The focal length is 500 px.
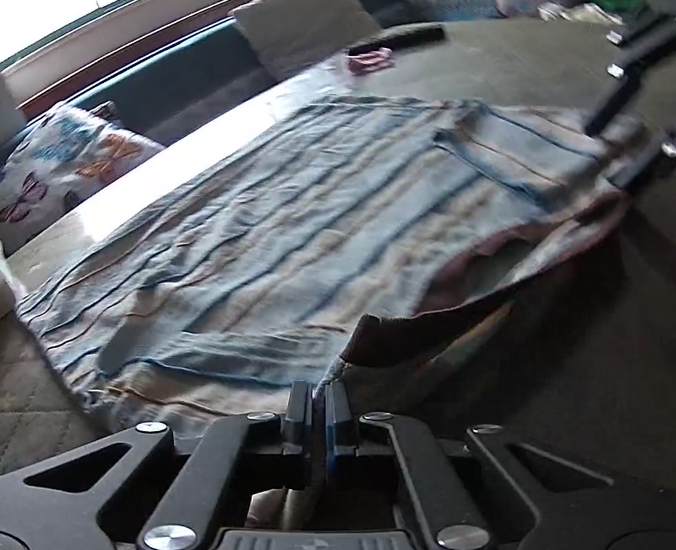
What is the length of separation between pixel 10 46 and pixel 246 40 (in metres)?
1.36

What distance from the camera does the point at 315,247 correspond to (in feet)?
1.10

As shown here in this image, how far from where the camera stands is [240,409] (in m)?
0.23

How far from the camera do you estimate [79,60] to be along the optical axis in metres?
2.20

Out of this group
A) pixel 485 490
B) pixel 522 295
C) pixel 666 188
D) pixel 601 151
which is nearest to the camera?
pixel 485 490

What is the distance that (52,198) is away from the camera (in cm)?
137.7

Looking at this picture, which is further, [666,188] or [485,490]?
[666,188]

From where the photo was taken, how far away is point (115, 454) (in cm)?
8.6

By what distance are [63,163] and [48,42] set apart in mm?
1300

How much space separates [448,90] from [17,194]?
1.44 meters

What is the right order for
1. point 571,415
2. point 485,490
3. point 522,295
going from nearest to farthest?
point 485,490, point 571,415, point 522,295

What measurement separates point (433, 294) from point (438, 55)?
19.80 inches

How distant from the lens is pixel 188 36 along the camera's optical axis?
6.749 ft

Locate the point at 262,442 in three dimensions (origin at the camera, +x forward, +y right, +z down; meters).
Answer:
(0.108, -0.017, 0.038)

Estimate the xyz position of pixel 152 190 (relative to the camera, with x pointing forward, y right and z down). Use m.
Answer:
(0.551, -0.215, -0.098)

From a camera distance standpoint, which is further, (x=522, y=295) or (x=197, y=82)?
(x=197, y=82)

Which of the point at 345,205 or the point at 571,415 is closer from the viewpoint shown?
the point at 571,415

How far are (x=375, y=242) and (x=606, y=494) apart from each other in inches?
10.17

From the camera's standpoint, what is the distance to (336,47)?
2090mm

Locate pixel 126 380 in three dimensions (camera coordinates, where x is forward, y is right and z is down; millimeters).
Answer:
(253, -115, 58)

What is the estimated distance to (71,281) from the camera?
0.41 metres

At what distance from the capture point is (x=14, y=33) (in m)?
2.04

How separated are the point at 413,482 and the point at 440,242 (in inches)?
8.83
